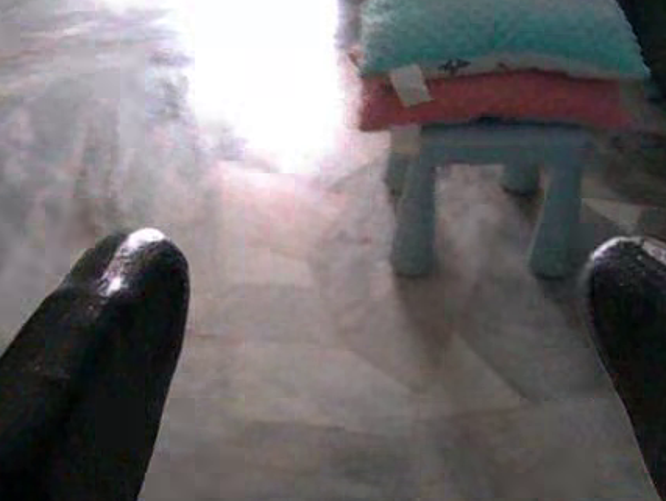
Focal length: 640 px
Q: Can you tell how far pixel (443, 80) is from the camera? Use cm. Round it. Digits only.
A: 99
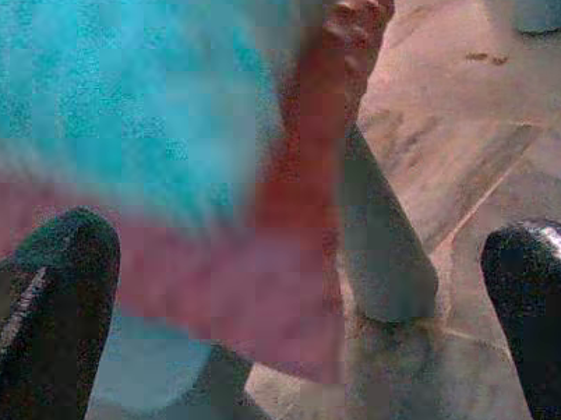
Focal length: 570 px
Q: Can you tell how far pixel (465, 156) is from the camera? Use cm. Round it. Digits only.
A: 76
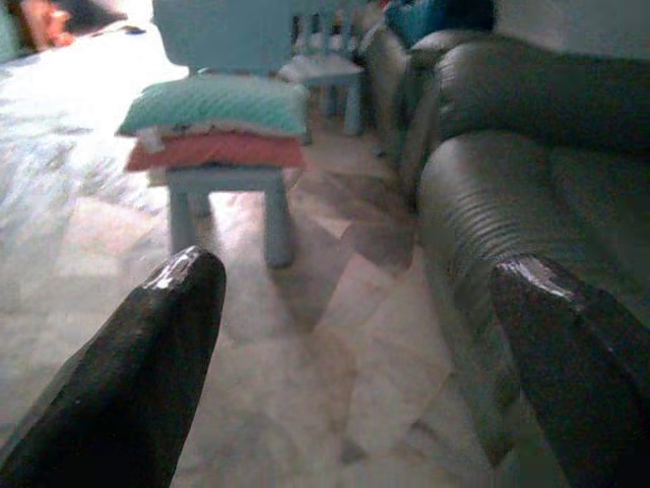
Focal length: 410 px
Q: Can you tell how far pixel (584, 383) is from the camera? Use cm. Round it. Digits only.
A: 7
